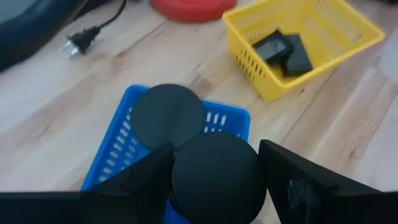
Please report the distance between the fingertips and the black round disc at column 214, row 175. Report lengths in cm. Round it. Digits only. 2
